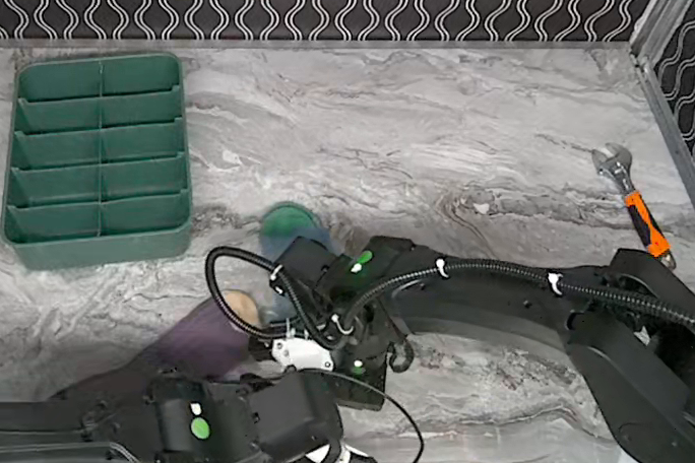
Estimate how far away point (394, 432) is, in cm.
85.8
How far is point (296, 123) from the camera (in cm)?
113.5
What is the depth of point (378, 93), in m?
1.17
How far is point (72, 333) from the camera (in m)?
0.93
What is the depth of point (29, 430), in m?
0.49
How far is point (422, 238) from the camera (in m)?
1.01
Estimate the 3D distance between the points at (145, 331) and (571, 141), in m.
0.67
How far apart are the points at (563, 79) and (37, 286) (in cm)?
84.5
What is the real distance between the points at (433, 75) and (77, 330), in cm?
65.6
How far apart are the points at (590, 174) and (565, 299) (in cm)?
61.9
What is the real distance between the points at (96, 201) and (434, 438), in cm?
49.0
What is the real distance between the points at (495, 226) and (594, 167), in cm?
18.9
